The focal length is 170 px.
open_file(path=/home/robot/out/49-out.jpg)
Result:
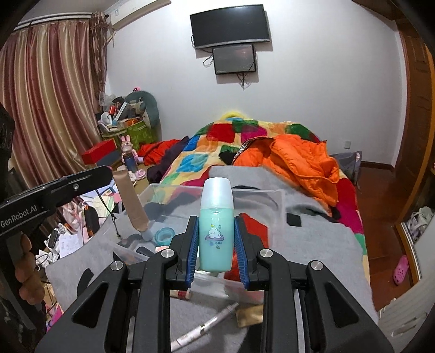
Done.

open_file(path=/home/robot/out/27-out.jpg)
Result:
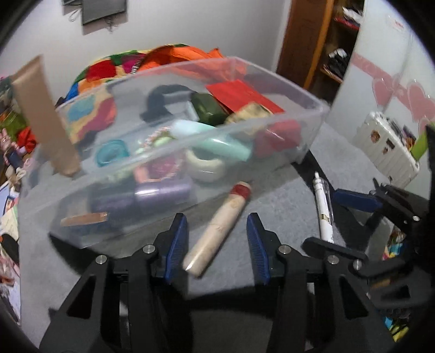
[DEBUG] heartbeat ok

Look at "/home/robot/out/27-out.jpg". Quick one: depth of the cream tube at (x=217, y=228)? 111 millimetres
